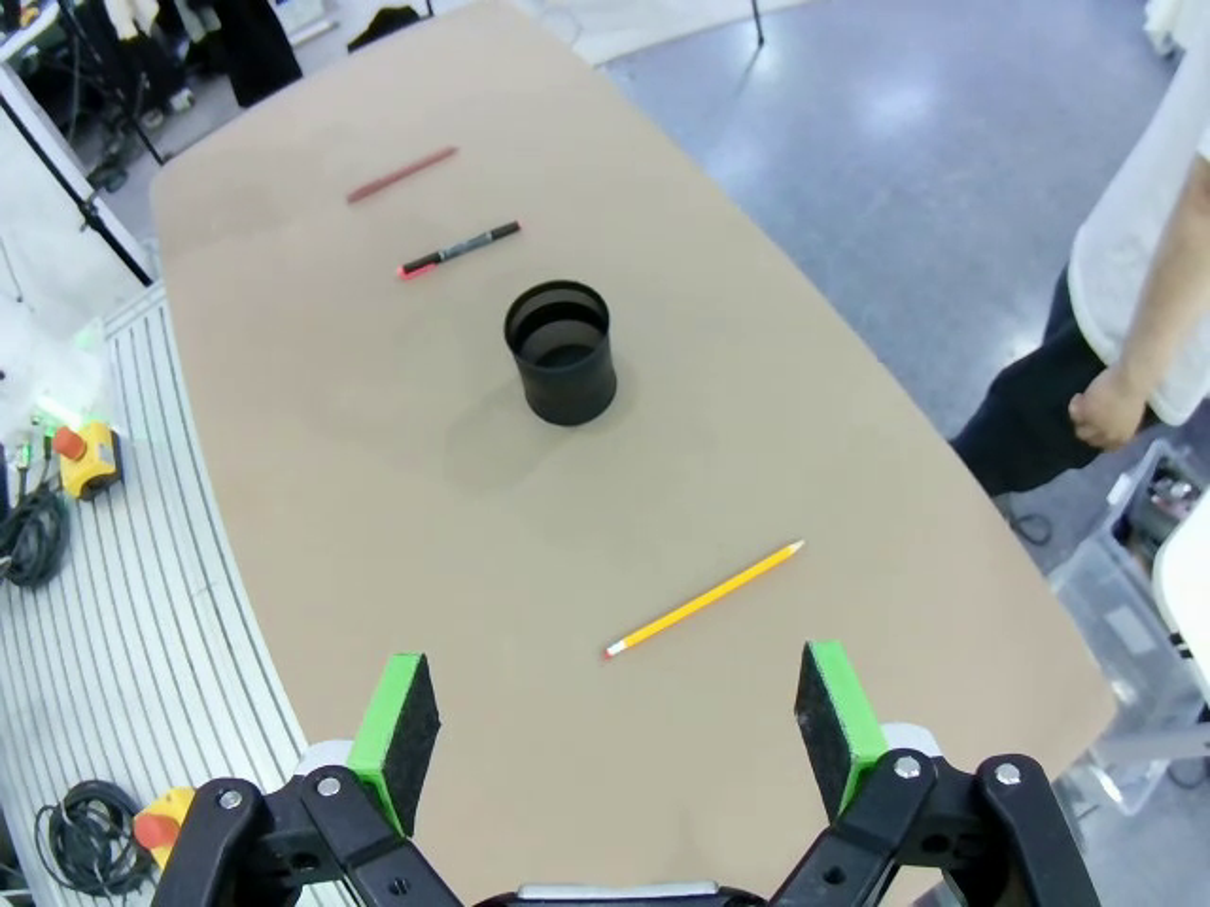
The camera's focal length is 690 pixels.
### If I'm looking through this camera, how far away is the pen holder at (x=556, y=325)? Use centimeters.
56.5 centimeters.

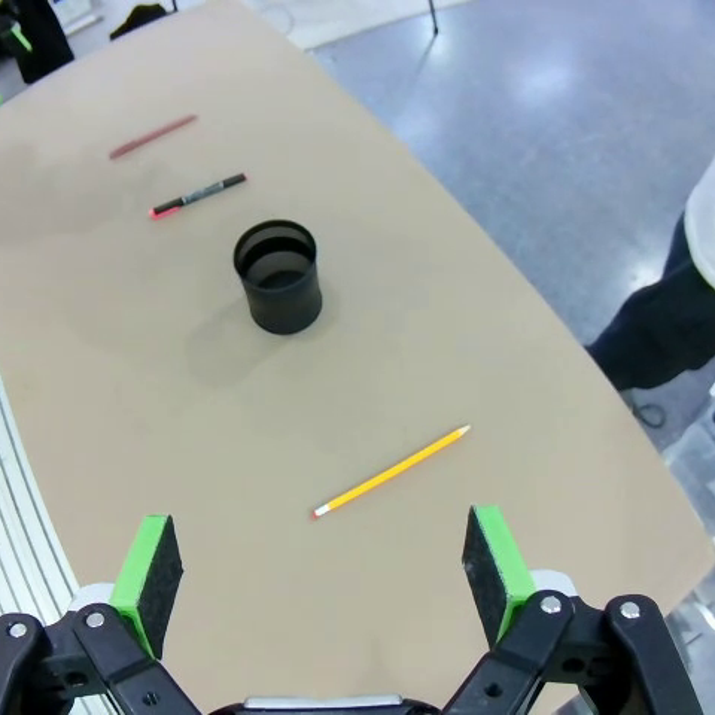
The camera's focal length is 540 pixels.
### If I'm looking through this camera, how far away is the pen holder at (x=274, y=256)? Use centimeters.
56.5 centimeters.

